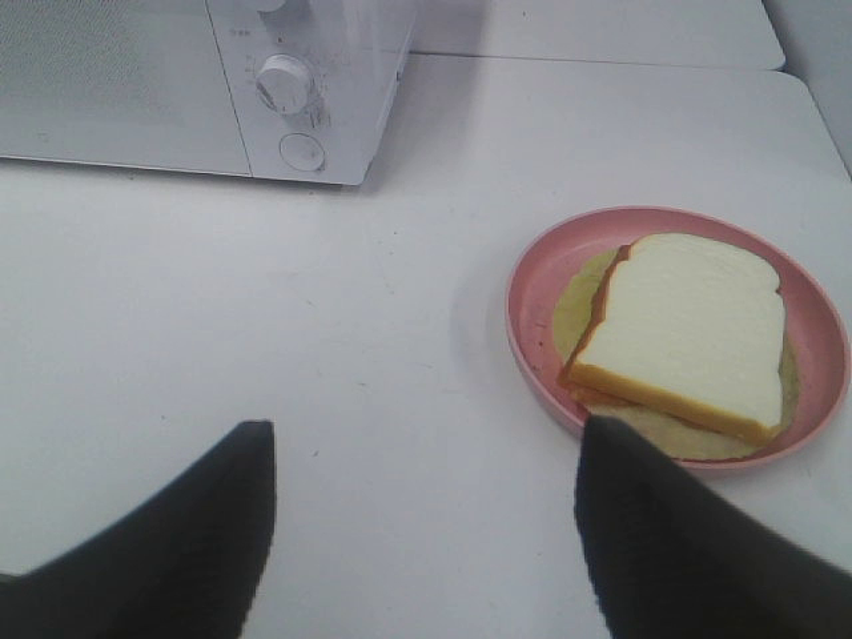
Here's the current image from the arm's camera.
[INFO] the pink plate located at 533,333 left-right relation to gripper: Right.
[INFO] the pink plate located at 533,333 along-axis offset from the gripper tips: 31.0 centimetres.
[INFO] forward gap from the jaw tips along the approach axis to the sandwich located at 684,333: 25.2 centimetres.
